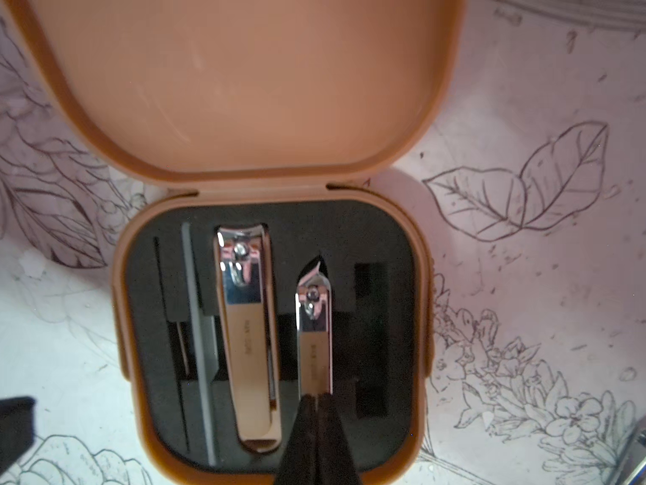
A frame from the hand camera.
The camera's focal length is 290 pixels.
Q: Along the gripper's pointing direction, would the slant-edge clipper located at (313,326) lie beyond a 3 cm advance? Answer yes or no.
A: no
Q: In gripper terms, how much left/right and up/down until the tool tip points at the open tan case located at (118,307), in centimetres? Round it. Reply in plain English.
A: 7 cm to the left and 3 cm up.
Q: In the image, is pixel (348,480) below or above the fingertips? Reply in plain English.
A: In the image, pixel (348,480) is below the fingertips.
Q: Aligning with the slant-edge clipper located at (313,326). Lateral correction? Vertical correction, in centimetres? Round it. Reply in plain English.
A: Move 0 cm to the left and 2 cm up.
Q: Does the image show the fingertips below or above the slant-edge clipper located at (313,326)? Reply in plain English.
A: In the image, the fingertips are below the slant-edge clipper located at (313,326).
